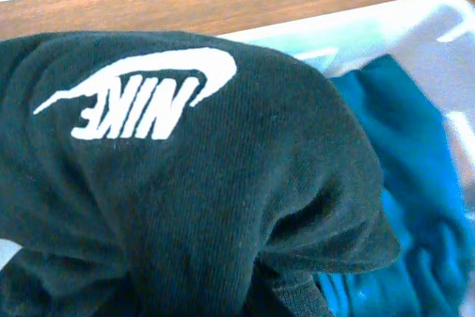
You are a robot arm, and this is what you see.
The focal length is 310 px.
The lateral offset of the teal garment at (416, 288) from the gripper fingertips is 0.18 metres to the right.
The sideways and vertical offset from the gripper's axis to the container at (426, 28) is 0.20 metres to the right and 0.05 metres up.
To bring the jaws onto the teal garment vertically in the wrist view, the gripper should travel 0.13 metres down.
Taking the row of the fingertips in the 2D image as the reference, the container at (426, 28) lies above it.
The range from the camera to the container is 0.26 metres.
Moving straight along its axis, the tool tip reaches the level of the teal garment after 0.10 metres.
